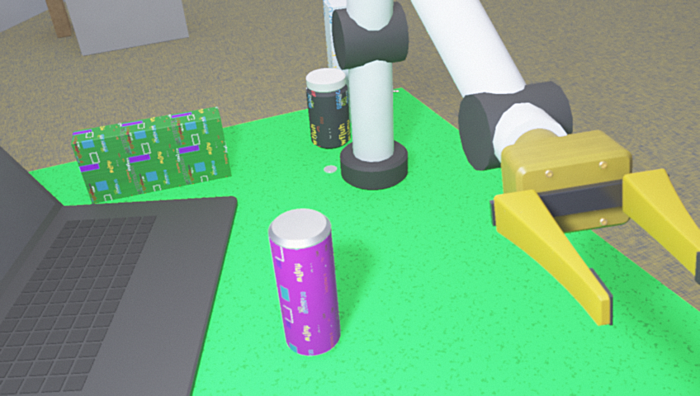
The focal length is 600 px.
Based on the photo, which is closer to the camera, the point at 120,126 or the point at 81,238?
the point at 81,238

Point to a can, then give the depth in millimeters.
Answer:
(305,280), 496 millimeters

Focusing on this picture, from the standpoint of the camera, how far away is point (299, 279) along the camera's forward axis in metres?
0.495

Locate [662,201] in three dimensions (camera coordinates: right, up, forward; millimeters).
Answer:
(179, -2, 342)

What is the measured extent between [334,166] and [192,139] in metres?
0.194

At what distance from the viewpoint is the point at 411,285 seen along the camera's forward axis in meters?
0.624

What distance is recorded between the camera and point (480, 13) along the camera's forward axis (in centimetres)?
53.2

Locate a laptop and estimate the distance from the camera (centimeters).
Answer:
(106, 290), 62.4 centimeters

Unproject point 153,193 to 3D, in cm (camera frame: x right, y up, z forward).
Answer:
(-26.5, 0.6, 80.6)

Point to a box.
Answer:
[151,154]

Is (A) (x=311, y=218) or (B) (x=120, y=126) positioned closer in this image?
(A) (x=311, y=218)

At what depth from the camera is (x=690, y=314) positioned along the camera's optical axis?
22.35 inches

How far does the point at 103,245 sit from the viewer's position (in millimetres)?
693

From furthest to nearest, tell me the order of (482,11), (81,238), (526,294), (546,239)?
(81,238) > (526,294) > (482,11) > (546,239)

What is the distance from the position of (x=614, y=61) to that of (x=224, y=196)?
2.407 m

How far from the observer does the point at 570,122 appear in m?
0.510

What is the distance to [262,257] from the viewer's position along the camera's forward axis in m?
0.676

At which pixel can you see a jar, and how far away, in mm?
[328,108], 839 mm

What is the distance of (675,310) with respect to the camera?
1.881 ft

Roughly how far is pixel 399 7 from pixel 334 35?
0.277 feet

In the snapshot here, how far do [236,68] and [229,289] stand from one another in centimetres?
238.2
